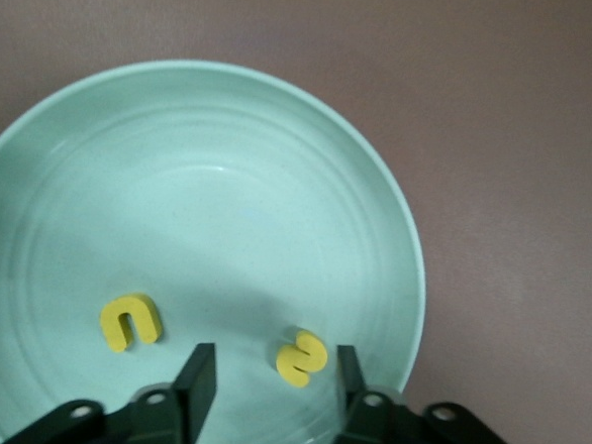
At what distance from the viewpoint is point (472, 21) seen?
188mm

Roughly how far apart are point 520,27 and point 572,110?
50 millimetres

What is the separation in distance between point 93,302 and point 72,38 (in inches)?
4.68

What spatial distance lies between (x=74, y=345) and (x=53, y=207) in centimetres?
6.4

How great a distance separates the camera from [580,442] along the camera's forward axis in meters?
0.209

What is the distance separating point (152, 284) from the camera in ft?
0.597

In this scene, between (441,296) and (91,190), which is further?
(441,296)

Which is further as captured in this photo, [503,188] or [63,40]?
[503,188]

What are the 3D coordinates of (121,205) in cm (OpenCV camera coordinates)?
(-7.9, -0.7, 17.8)

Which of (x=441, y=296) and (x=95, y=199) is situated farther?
(x=441, y=296)

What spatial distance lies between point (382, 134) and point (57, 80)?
5.94 inches

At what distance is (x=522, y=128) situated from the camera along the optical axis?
0.194 meters

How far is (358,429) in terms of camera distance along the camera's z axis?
0.100 m

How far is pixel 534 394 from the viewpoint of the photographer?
0.205 meters

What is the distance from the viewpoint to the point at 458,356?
0.657ft

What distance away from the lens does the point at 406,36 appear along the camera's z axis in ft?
0.609

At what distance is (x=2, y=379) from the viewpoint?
168 mm

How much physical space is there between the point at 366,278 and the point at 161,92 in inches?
4.79

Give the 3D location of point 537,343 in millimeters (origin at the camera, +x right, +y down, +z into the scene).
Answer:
(129, 65, 203)

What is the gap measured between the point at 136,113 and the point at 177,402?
11.7 cm

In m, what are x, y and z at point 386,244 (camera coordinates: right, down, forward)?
(0.041, 0.010, 0.175)
